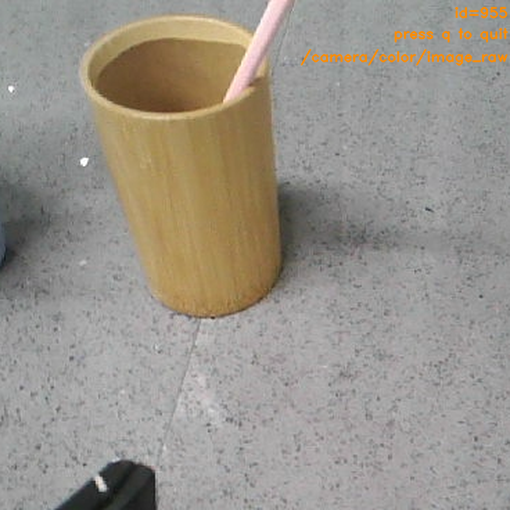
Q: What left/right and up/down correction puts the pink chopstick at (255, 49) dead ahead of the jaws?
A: left 32 millimeters, up 75 millimeters
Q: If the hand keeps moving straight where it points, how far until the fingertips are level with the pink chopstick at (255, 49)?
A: ~196 millimeters
